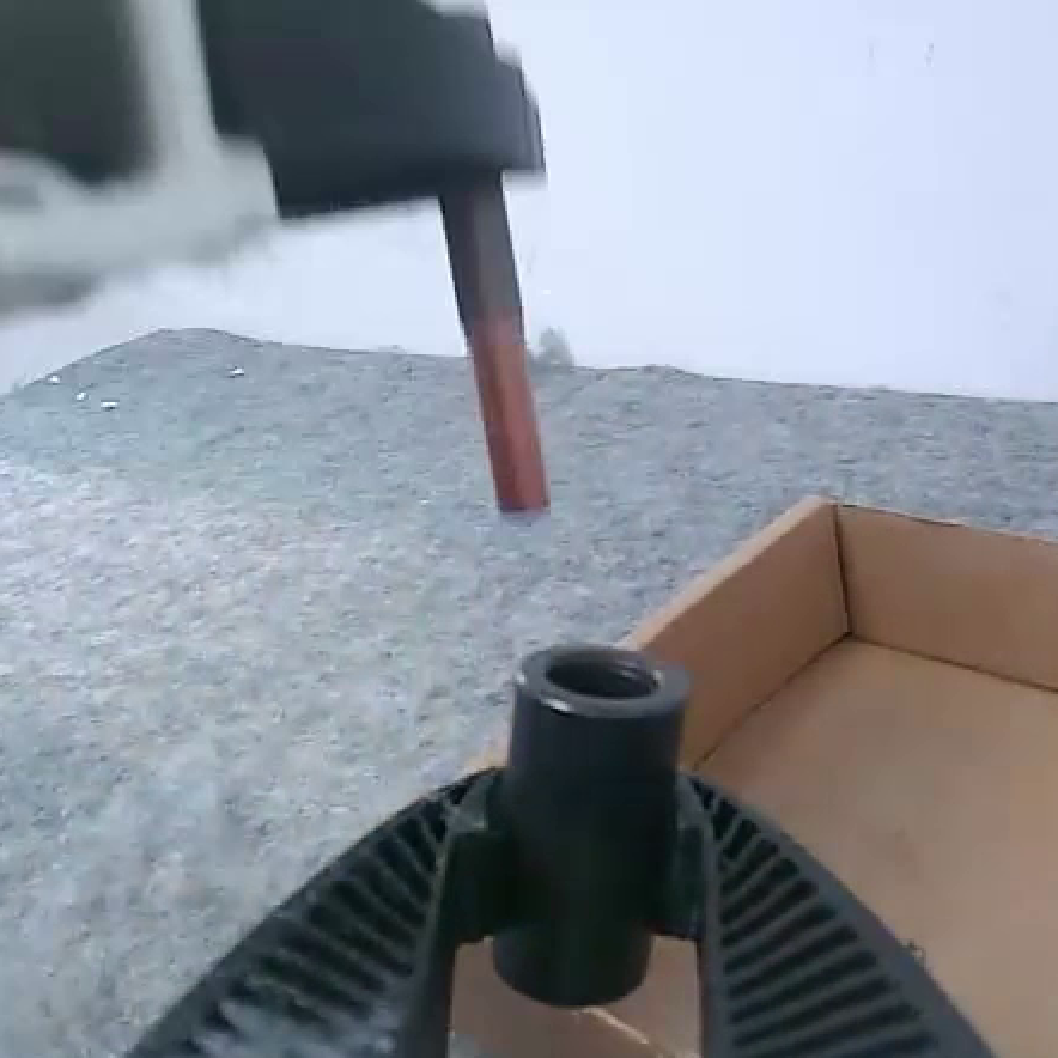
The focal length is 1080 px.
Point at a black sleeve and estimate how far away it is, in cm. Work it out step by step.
Location: (587, 827)
Opposite edges: (567, 1007), (603, 647)
Size in the image = sqrt((603 - 567)^2 + (1007 - 647)^2) = 362 px
Actual size ≈ 3.8 cm
Depth = focal length * actual size / size in the image = 1080 * 3.8 / 362 = 11.3 cm
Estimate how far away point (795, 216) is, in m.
0.420
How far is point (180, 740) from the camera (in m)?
0.283
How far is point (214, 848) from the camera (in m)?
0.245
